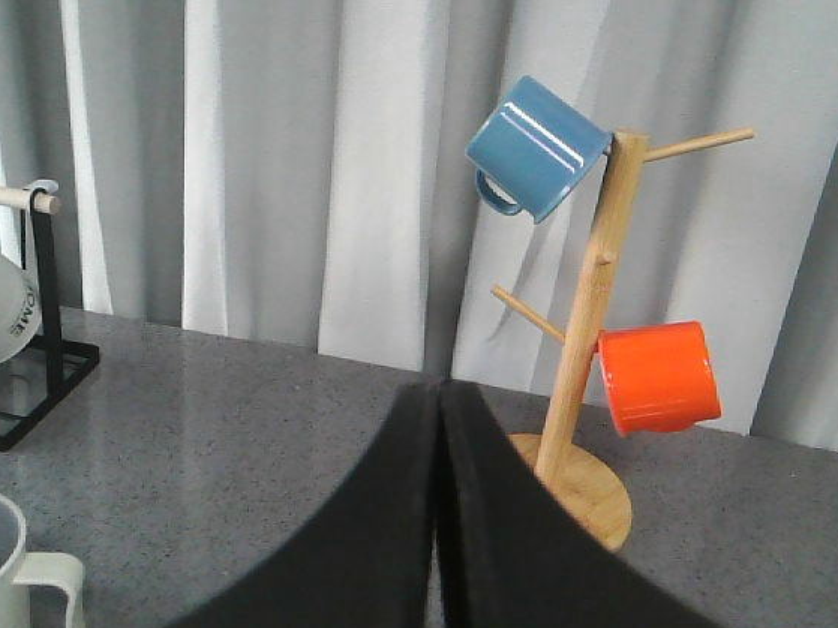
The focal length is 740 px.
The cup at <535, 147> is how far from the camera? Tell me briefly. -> The range from the camera to the cup at <535, 147> is 44.2 cm.
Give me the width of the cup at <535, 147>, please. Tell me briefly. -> For the cup at <535, 147>, the width is 6.5 cm.
